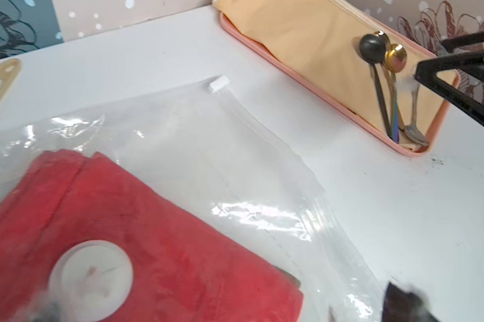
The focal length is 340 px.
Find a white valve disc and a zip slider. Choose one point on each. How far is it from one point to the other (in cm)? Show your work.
White valve disc: pixel (90, 280), depth ~ 22.9 cm
Zip slider: pixel (219, 83), depth ~ 46.6 cm
Offset in the image plane ~ 17.1 cm
Depth offset = 46.6 - 22.9 = 23.7 cm
Total distance = sqrt(offset in the image plane**2 + depth offset**2) = sqrt(17.1**2 + 23.7**2) = 29.2 cm
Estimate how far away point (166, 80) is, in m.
0.472
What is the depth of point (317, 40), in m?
0.593
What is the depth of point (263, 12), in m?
0.616
